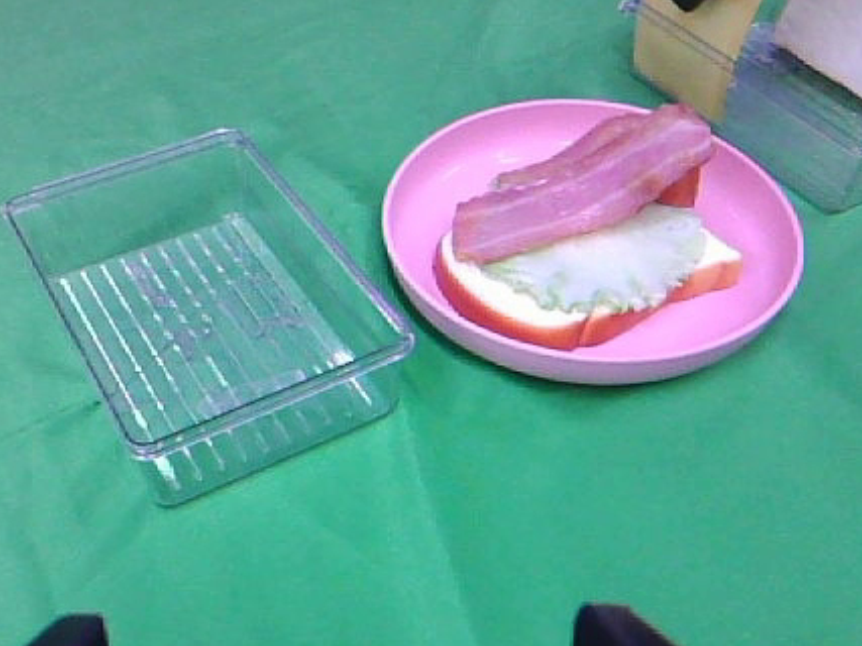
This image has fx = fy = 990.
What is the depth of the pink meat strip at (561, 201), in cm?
50.7
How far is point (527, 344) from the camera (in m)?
0.482
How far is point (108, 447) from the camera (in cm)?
46.1
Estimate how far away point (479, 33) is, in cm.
69.3
